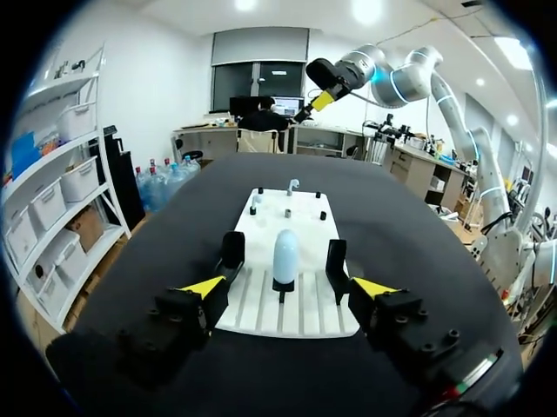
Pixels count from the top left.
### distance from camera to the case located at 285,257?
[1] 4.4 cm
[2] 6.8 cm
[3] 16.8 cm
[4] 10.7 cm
[3] 16.8 cm

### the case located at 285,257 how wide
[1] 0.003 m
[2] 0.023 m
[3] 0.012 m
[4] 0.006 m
[2] 0.023 m

